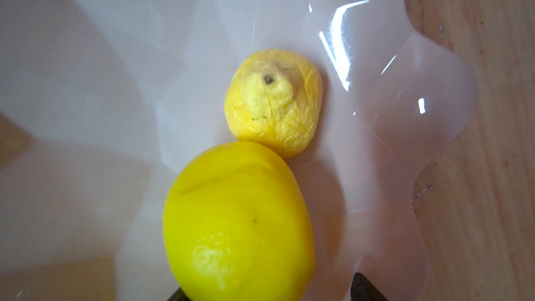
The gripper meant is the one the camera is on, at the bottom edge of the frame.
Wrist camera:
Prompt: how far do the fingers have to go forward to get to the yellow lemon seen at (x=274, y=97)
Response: 4.5 cm.

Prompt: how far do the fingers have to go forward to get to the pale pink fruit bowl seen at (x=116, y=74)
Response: 6.5 cm.

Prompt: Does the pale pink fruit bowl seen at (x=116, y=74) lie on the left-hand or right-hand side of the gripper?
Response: Left.

